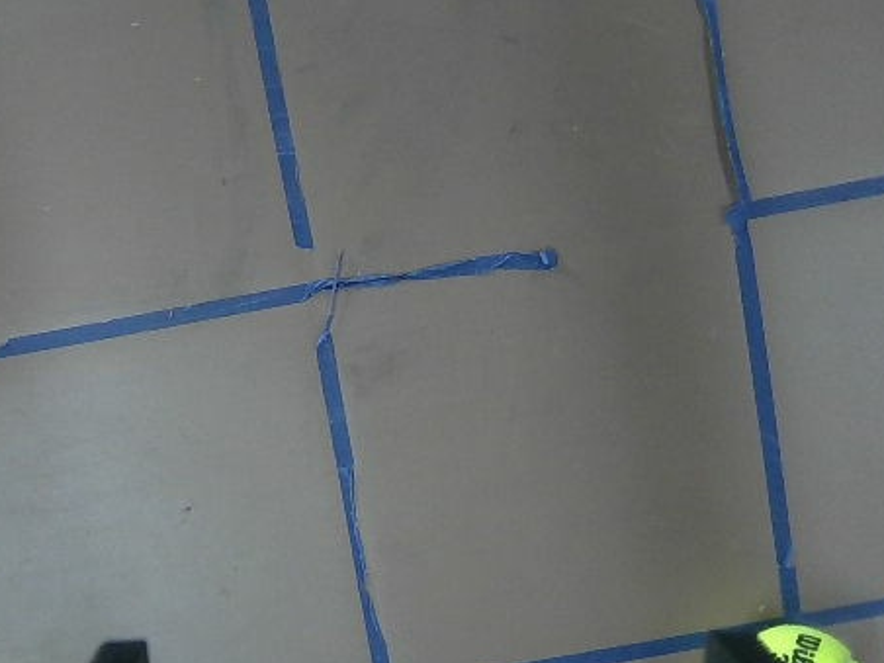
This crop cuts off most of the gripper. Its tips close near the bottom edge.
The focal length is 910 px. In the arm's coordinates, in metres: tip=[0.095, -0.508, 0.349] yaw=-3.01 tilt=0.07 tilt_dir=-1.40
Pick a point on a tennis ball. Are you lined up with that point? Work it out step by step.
Tennis ball: at (816, 660)
Where the gripper would land: (383, 413)
Gap right in the image ≈ 0.226 m
Gap up in the image ≈ -0.131 m
Image right, in the arm's axes = (cos(yaw), sin(yaw)) = (cos(-3.01), sin(-3.01)) = (-0.991, -0.131)
Image up, in the arm's axes = (-sin(yaw), cos(yaw)) = (0.131, -0.991)
Move = gap right × image right + gap up × image up = 0.226 × (-0.991, -0.131) + (-0.131) × (0.131, -0.991) = (-0.241, 0.100) m
Target = tip + move = (0.095, -0.508) + (-0.241, 0.100) = (-0.146, -0.408) m
Distance to move = √((-0.241)² + 0.100²) = 0.261 m
Lined up (within 0.02 m)? 0.261 ≥ 0.02, so no
